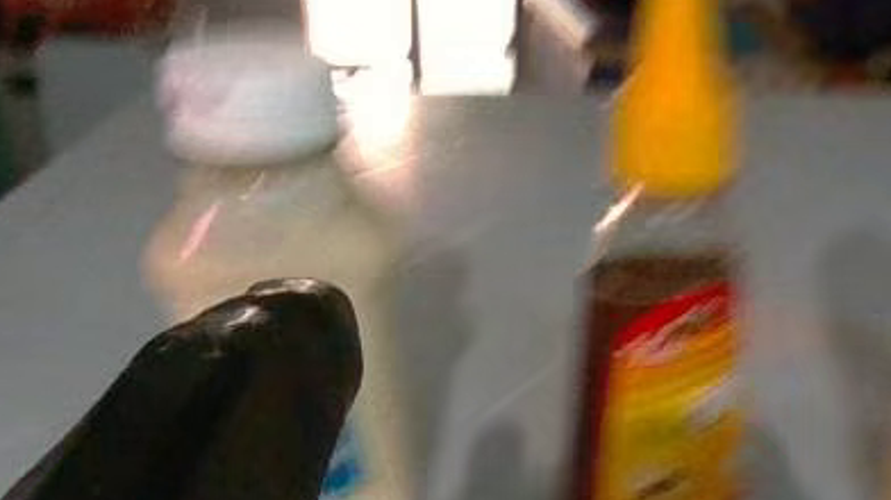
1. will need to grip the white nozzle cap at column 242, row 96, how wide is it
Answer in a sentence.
The physical width of the white nozzle cap at column 242, row 96 comes out to 3.8 cm.
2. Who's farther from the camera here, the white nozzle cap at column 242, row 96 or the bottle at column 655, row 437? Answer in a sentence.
For the white nozzle cap at column 242, row 96 versus the bottle at column 655, row 437, the deeper object is the bottle.
